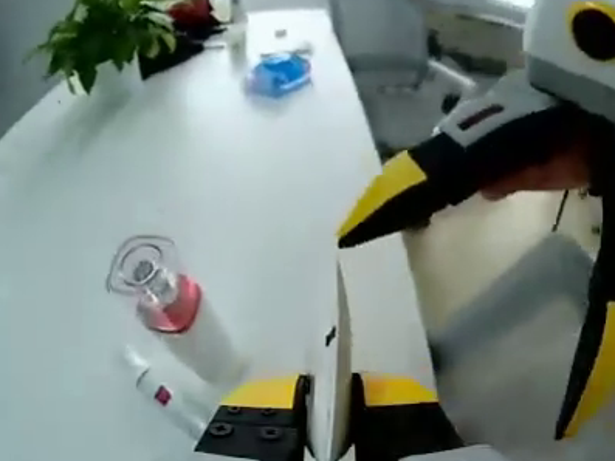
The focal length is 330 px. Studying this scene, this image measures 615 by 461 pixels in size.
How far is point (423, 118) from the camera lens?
125.0 cm

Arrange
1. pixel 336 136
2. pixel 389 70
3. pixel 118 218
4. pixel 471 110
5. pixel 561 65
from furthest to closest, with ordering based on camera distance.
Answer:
pixel 389 70
pixel 336 136
pixel 118 218
pixel 471 110
pixel 561 65

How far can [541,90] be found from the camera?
117 mm

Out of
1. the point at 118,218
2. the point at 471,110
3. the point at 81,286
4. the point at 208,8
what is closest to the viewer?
the point at 471,110

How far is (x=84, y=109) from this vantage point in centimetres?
71.3

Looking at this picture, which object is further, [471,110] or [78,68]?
[78,68]

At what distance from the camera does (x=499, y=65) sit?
1654mm

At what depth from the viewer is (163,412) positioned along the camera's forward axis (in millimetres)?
244

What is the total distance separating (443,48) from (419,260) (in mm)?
1341

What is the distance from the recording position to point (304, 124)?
0.55 meters

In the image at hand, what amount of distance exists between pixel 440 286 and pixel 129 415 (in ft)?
3.78

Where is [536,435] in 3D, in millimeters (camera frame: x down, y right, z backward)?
(184, 204, -196)

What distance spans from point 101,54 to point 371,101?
1.10m

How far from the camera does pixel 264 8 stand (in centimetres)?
161.7

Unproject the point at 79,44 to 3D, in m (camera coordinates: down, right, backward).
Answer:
(-0.436, -0.535, -0.534)

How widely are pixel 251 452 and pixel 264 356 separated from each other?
0.759 feet

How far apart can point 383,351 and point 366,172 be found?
258 millimetres

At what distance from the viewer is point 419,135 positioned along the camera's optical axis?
3.787 feet

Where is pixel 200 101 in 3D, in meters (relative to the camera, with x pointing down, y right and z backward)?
(-0.278, -0.231, -0.641)

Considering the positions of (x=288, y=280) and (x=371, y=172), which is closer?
(x=288, y=280)

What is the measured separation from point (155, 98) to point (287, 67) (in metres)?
0.33

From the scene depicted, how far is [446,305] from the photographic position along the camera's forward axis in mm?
1117

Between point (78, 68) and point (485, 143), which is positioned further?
point (78, 68)
